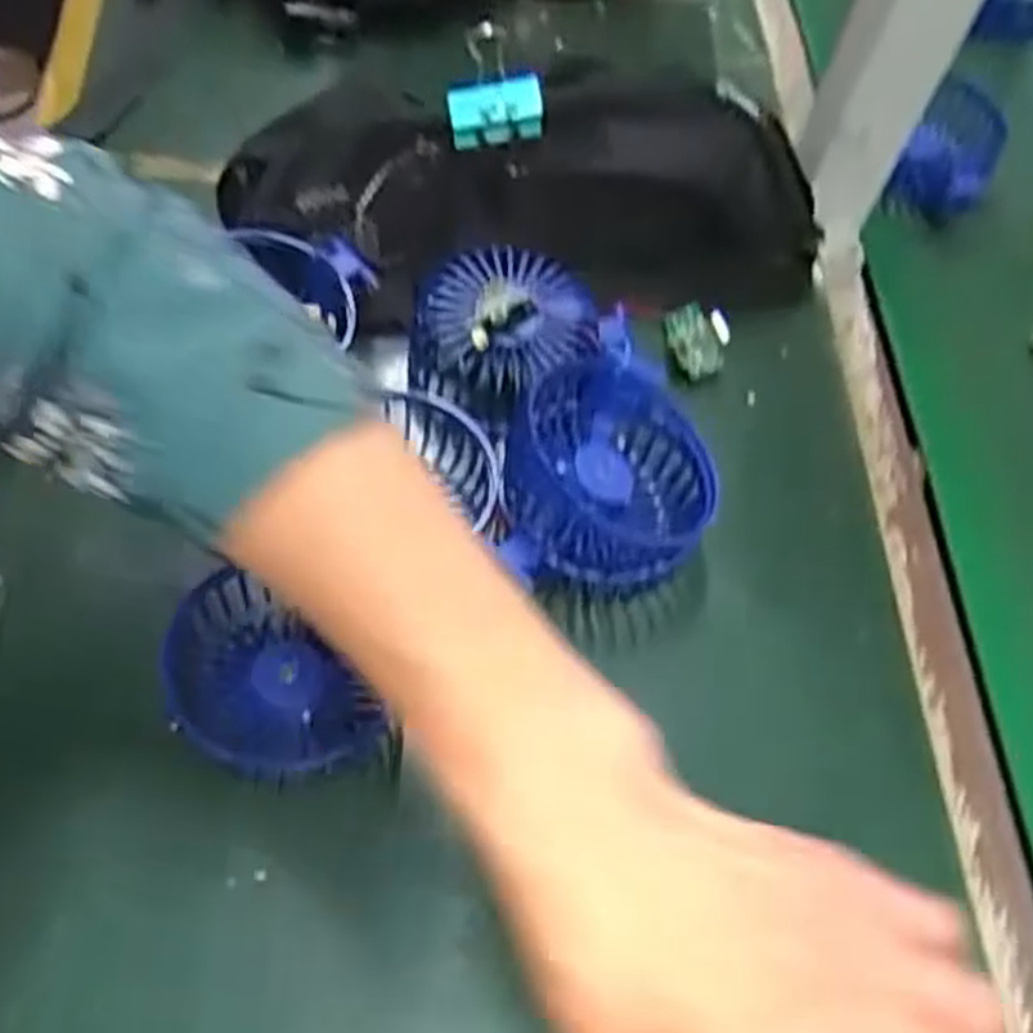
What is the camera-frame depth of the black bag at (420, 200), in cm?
49.1
